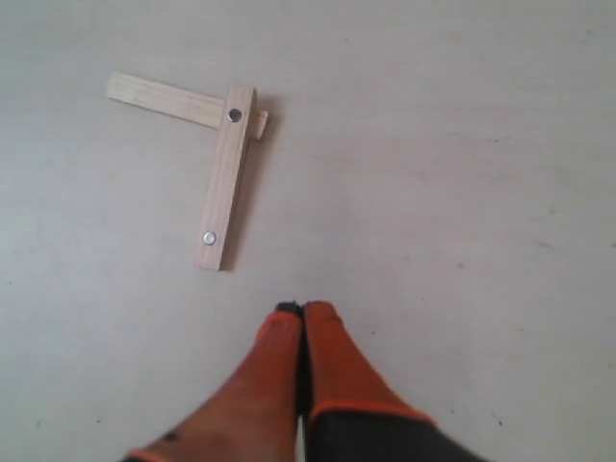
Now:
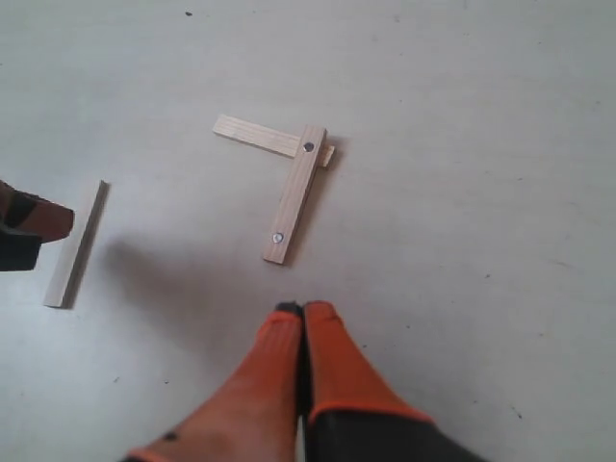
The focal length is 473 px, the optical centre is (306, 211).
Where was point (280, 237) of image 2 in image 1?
[212, 237]
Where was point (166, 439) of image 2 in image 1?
on the gripper
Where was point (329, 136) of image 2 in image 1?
[260, 95]
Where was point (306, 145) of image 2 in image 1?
[232, 113]
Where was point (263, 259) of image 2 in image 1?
[195, 265]
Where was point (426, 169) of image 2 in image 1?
[383, 136]
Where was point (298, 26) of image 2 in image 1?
out of view
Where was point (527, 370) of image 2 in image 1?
[508, 371]
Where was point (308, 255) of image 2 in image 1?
[250, 254]
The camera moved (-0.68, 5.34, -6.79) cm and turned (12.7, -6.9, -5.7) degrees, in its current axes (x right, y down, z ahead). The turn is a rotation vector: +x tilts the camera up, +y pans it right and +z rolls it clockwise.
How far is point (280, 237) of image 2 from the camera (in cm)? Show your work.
Match in image 1: (212, 237)
Lens distortion: small
Without the rotation = (212, 237) rotated by (-12.7, 6.9, 5.7) degrees = (261, 337)
Disparity in y = 337 − 237 = 100 px
Pixels from centre = 337 − 211 = 126 px
Depth = (focal length × move down − pixels from centre × move ahead) ÷ disparity = (473 × 5.34 − 126 × (-6.79)) ÷ 100 = (2525.82 − (-855.54)) ÷ 100 = 3381.36 ÷ 100 = 33.8 cm
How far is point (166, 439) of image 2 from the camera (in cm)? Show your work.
Match in image 1: it moves with the camera, so can't triangulate
Estimated depth ≈ 6.2 cm
